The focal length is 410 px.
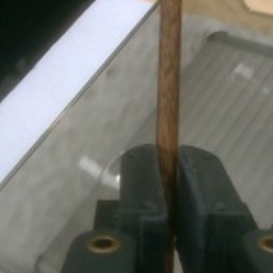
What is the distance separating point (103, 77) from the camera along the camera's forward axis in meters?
0.287

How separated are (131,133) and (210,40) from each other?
0.369ft

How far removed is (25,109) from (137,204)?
338 mm

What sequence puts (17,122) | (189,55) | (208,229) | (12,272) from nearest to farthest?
1. (208,229)
2. (12,272)
3. (189,55)
4. (17,122)

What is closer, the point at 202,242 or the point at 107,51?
the point at 202,242

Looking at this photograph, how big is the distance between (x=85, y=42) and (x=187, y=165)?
1.152 ft

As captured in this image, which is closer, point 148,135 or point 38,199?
point 38,199

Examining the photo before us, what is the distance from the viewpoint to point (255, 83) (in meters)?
0.322

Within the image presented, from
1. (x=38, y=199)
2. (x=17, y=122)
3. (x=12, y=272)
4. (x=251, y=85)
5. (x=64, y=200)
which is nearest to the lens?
(x=12, y=272)

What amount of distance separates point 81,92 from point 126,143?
6.9 centimetres

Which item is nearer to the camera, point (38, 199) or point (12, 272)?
point (12, 272)

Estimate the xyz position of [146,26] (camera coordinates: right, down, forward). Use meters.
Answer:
(0.007, -0.080, 0.302)

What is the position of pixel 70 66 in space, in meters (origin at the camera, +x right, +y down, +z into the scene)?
(-0.067, -0.070, 0.410)

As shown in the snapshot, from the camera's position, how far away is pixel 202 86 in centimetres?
33.7

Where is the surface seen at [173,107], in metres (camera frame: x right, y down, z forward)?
(0.009, -0.007, 0.105)

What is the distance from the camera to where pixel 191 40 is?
35.0cm

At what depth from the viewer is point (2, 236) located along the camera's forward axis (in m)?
0.262

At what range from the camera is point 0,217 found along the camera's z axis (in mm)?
256

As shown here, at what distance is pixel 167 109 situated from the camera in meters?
0.105

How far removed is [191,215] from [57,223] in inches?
9.21

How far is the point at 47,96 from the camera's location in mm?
397

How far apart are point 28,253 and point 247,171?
166 mm

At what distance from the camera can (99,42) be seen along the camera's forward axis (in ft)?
1.365
